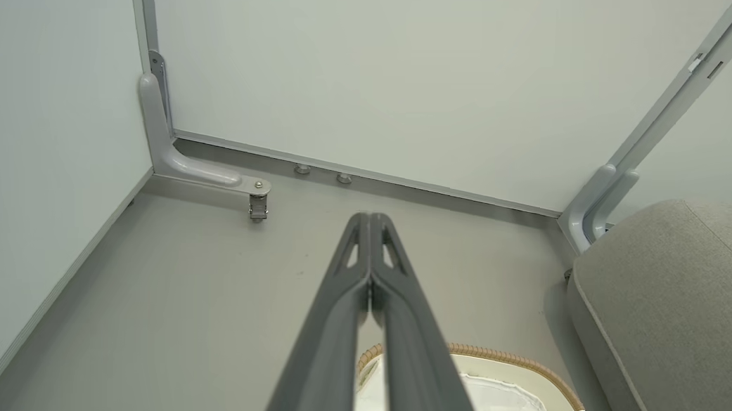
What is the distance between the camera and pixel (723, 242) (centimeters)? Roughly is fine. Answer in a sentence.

Looking through the camera, pixel (723, 242) is about 44 cm away.

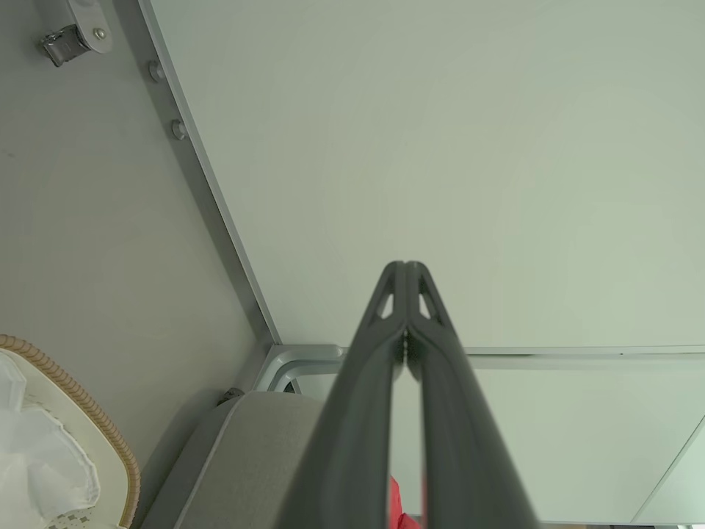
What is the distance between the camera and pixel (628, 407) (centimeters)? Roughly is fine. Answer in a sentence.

Looking through the camera, pixel (628, 407) is about 78 cm away.

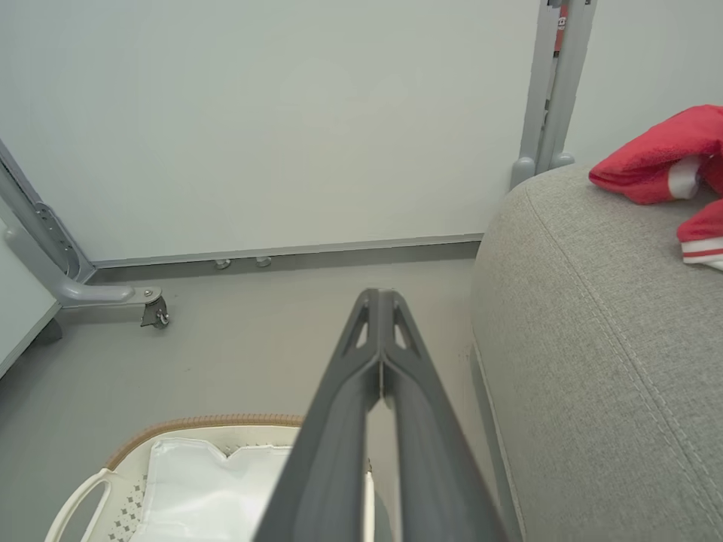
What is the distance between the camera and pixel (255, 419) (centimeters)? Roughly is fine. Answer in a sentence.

Looking through the camera, pixel (255, 419) is about 41 cm away.

